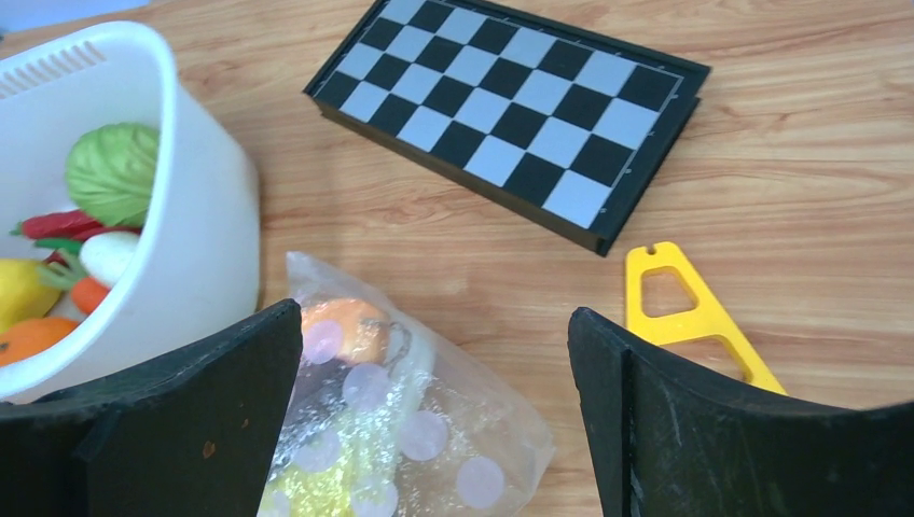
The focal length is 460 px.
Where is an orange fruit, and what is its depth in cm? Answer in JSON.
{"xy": [36, 333], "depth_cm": 38.3}
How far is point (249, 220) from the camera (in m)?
0.406
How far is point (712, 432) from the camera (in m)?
0.065
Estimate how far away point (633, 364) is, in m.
0.094
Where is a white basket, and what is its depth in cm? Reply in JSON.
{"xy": [93, 80], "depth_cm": 39.2}
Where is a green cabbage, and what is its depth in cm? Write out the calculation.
Pixel: (109, 175)
Edge pixels: (103, 223), (116, 124)
Size in the image = √((116 - 103)² + (223 - 124)²) = 100 px
Physical size ≈ 8.9 cm
Depth = focal length × physical size / size in the image = 460 × 8.9 / 100 = 40.9 cm
